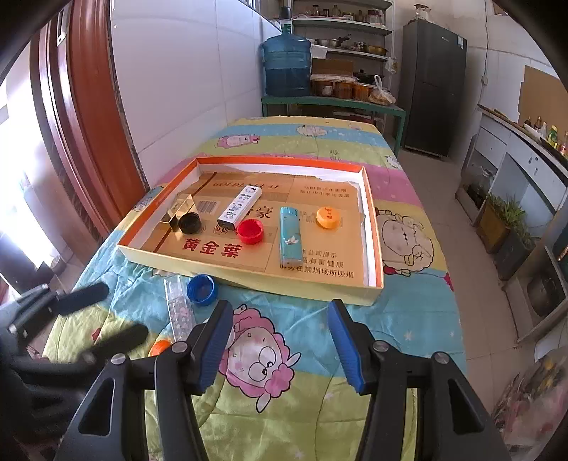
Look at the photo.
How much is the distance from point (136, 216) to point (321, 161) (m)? 0.319 m
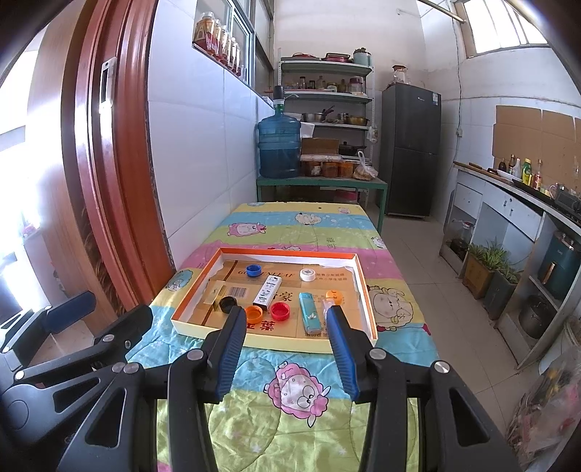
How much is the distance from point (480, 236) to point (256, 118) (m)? 1.622 m
